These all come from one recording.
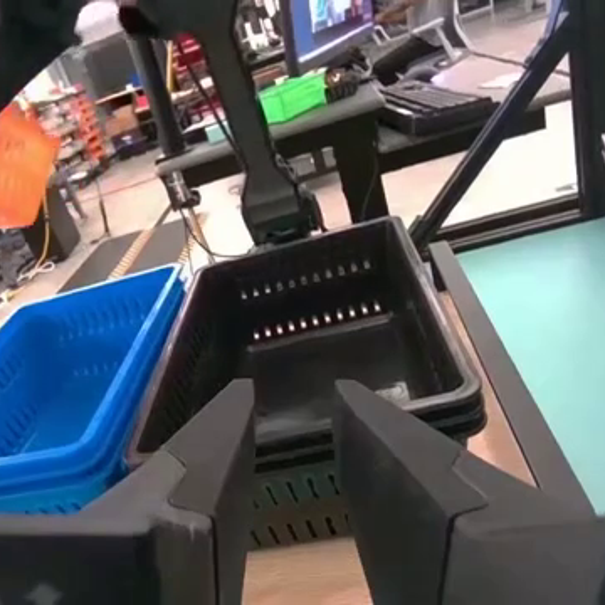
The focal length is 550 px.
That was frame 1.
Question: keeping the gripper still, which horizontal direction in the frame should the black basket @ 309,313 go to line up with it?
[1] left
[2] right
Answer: [1] left

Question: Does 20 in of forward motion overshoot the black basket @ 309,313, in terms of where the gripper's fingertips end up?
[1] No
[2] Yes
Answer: [2] Yes

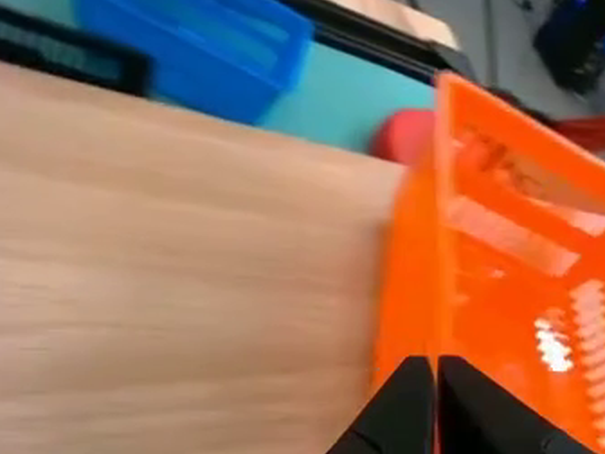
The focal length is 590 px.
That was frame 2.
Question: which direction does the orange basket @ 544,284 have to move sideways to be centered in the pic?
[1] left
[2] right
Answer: [1] left

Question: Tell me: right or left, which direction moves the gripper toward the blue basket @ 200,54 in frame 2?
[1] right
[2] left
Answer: [2] left

